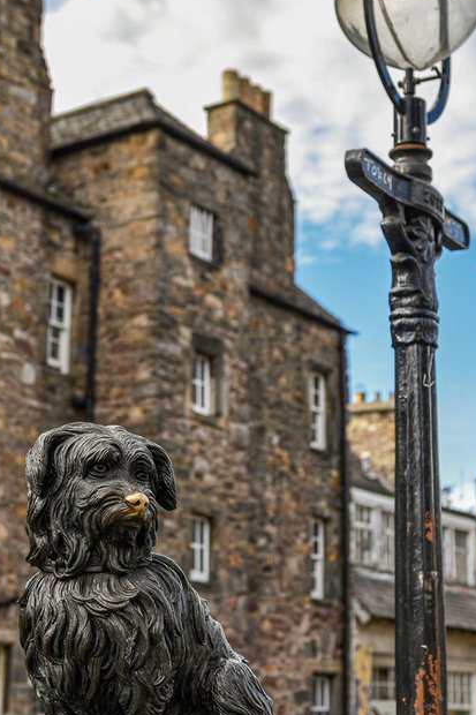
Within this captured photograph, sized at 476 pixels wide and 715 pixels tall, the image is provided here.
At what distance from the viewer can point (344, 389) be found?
25.2m

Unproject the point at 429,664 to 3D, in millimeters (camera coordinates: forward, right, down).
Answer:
(3966, 588, 944)

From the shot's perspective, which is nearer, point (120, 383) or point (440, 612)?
point (440, 612)

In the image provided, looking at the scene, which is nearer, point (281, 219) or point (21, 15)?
point (21, 15)

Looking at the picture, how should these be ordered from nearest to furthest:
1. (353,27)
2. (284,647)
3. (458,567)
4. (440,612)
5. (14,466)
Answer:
(440,612), (353,27), (14,466), (284,647), (458,567)

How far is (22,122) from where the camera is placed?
772 inches

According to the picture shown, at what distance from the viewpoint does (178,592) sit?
3803 mm

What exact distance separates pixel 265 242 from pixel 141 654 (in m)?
20.9

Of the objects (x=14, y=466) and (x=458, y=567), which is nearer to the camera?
(x=14, y=466)

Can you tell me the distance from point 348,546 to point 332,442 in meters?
2.00

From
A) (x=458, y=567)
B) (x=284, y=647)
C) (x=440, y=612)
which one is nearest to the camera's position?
(x=440, y=612)

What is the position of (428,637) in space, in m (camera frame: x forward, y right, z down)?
(3.99, 0.59, 0.86)

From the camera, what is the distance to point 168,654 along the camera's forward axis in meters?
3.69

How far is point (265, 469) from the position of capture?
74.3ft

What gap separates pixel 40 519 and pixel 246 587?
17.8 m

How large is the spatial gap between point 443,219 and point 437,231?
5cm

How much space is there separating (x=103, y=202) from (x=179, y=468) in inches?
175

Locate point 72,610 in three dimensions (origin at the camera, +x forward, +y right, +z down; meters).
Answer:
(3.66, -0.48, 0.73)

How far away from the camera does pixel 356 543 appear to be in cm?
2571

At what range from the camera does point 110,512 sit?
3627 mm

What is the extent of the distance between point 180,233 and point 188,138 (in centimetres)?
164

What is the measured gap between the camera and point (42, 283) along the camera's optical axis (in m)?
19.1

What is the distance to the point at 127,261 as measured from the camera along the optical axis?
64.7ft
